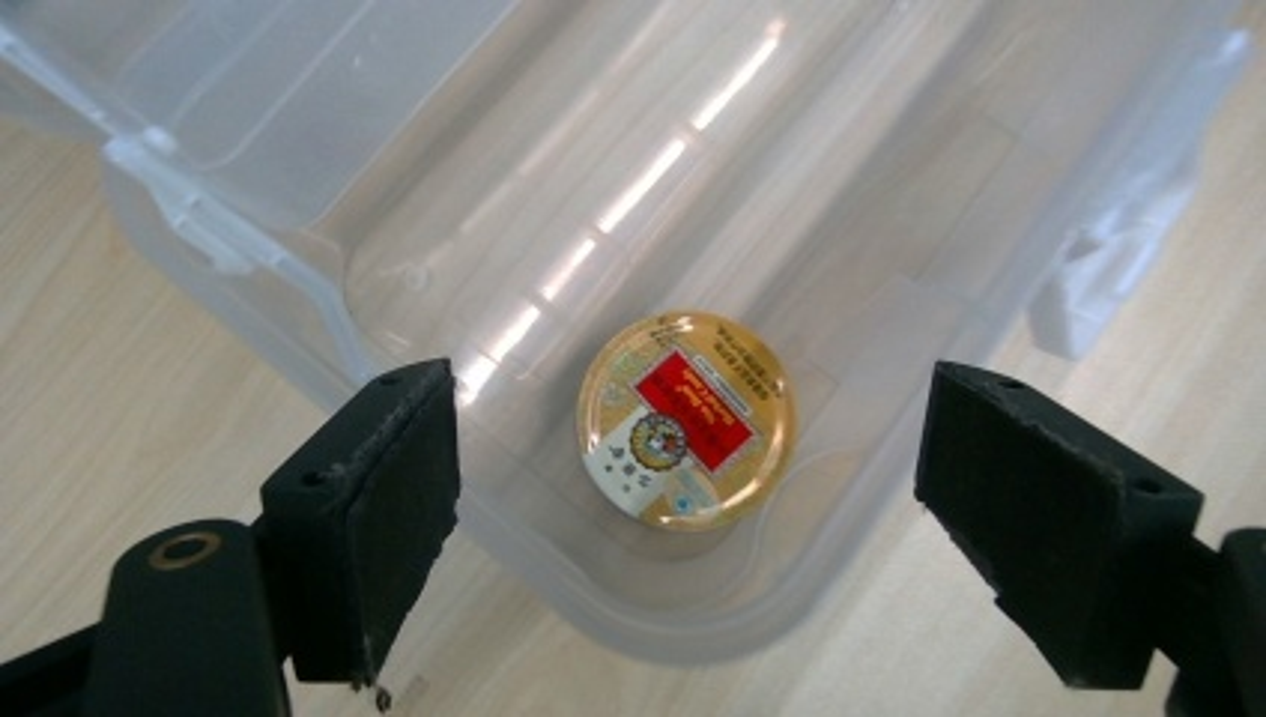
For a two-finger grasp, how wide is the round gold candy tin located at (688, 410)? (in cm) Format: JSON Answer: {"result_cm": 6.8}
Depth of the round gold candy tin located at (688, 410) from the viewer? (in cm) Format: JSON Answer: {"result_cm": 20.6}
